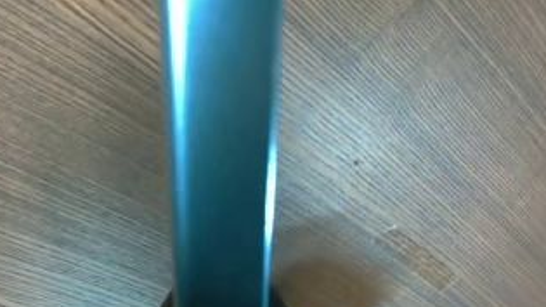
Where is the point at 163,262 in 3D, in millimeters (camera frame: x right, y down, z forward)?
(-52, 52, 268)

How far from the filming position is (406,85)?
10.84 inches

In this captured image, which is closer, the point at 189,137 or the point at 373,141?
the point at 189,137

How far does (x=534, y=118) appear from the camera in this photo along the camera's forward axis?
332 mm

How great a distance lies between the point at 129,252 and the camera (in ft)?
0.836

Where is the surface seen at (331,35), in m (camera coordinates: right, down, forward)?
(0.025, -0.051, 0.242)

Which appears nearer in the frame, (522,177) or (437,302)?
(522,177)

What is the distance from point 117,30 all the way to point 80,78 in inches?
0.90

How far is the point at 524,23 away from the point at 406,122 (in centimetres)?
7.7

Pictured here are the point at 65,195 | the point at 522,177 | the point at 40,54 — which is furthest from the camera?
the point at 522,177

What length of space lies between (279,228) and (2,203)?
0.133 meters

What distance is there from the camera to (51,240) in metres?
0.234

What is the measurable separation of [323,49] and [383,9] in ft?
0.106

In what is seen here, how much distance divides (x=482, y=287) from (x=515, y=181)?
8.8 centimetres

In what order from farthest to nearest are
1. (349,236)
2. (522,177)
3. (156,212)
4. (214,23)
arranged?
(522,177), (349,236), (156,212), (214,23)

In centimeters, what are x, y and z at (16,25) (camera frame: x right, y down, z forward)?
(-8.8, -4.4, 18.3)

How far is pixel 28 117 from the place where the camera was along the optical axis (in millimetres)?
202

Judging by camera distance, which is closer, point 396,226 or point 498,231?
point 396,226

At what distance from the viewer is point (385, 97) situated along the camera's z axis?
0.274 meters

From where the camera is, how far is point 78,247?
242 mm

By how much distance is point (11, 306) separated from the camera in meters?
0.243

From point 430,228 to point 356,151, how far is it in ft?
0.295

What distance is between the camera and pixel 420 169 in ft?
1.021
